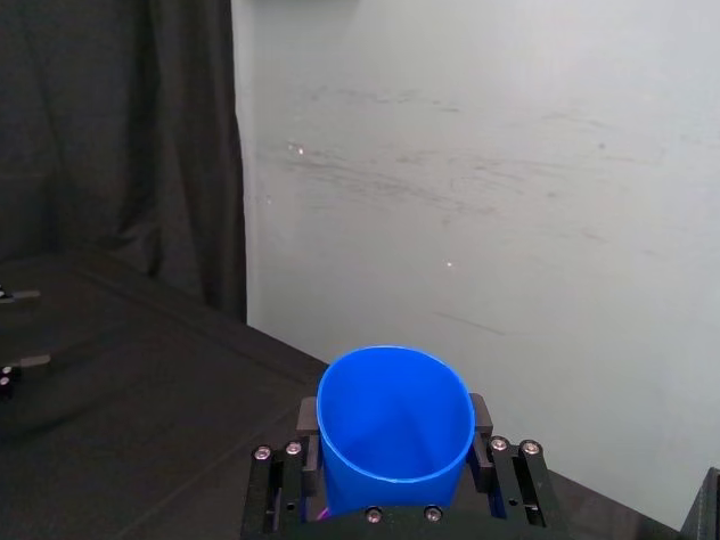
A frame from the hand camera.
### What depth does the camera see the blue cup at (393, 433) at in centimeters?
19.3

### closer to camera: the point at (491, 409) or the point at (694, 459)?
point at (694, 459)

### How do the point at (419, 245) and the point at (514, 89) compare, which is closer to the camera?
point at (514, 89)

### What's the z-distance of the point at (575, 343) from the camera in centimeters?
63.3

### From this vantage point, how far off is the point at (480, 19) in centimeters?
59.2

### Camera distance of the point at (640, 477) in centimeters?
63.0

